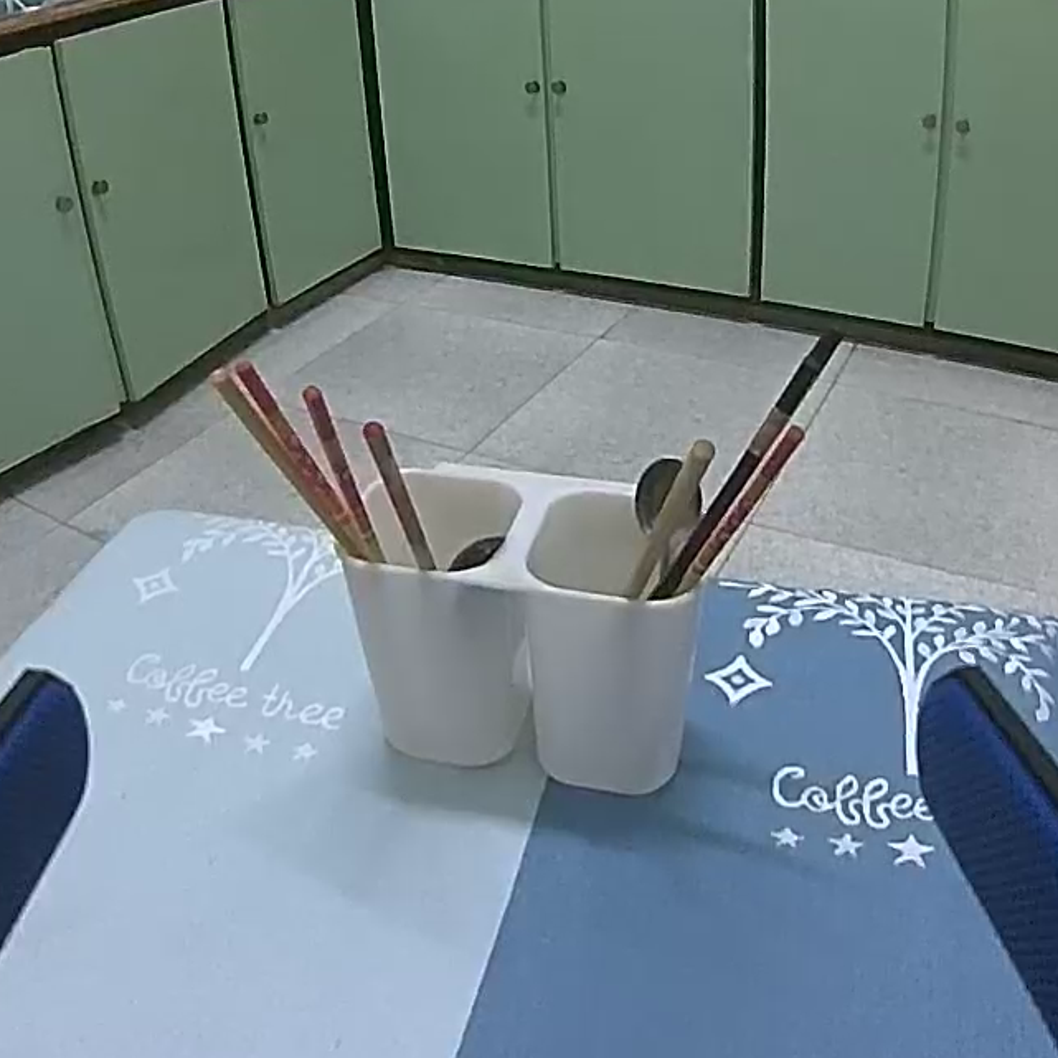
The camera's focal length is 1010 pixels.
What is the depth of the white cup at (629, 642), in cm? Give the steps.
Actual size: about 6.6 cm
Opposite edges: (529, 642), (694, 642)
Apparent size = 694 - 529 = 165 px
Distance = focal length * actual size / apparent size = 1010 * 6.6 / 165 = 40.4 cm
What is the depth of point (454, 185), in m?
2.308
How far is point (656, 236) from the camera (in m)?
2.101
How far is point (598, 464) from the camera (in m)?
1.640
